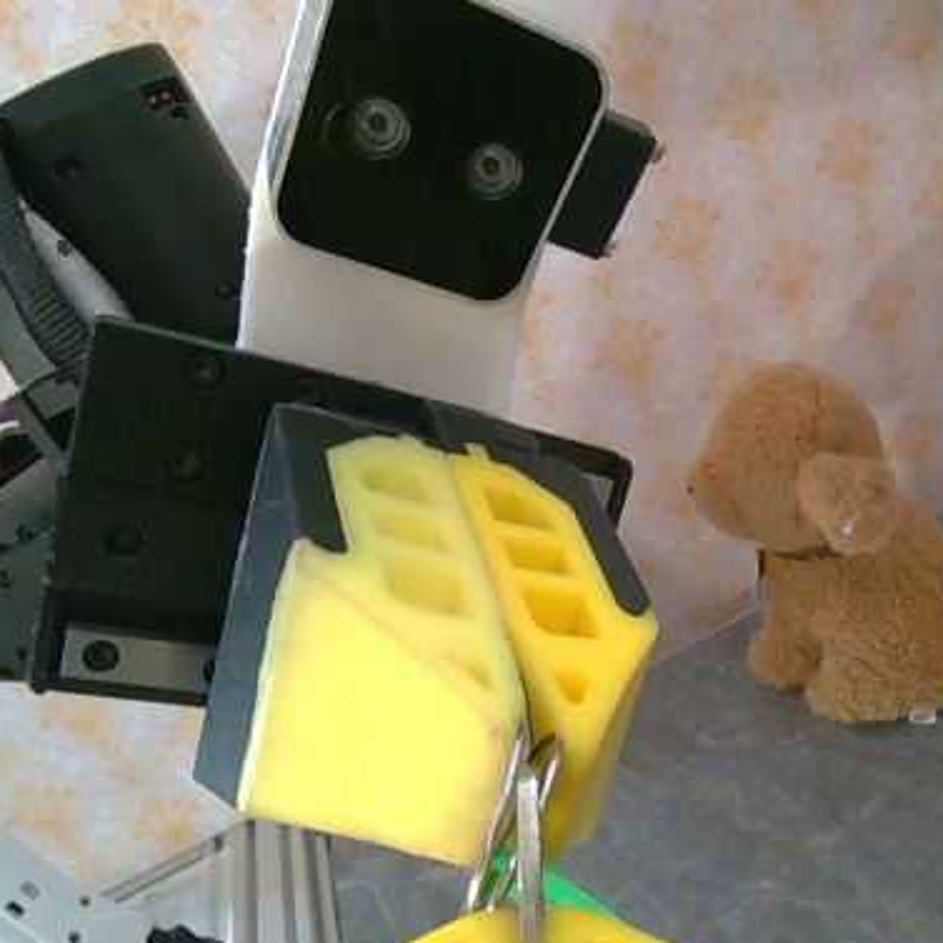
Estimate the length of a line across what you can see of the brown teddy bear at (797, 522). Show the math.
Physical span ≈ 22.5 cm
Edge pixels: (718, 416), (936, 710)
Span in pixels = √((936 - 718)² + (710 - 416)²) = 366 px
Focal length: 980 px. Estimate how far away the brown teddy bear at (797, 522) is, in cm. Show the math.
Depth = focal length · physical span / span in pixels = 980 · 22.5 / 366 = 60.2 cm
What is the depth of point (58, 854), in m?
0.79
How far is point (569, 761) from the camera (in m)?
0.11
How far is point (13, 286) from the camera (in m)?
0.21
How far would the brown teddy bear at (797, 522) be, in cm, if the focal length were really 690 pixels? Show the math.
Depth = focal length · physical span / span in pixels = 690 · 22.5 / 366 = 42.4 cm
